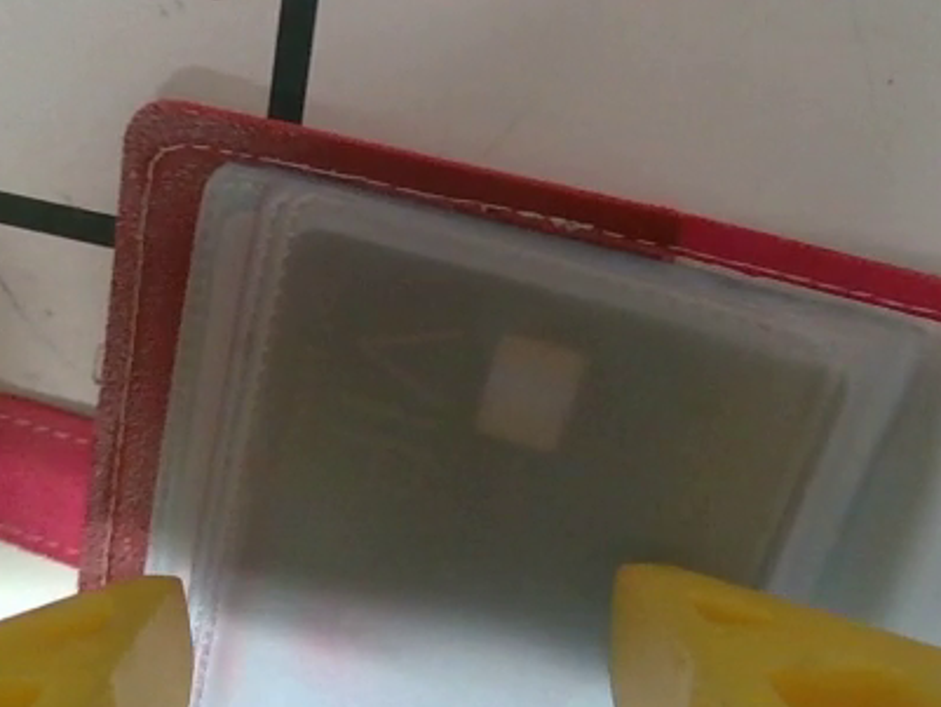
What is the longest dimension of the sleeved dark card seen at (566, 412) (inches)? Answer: Somewhere around 2.2 inches.
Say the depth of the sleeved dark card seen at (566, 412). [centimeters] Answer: Roughly 9.5 centimeters from the viewpoint.
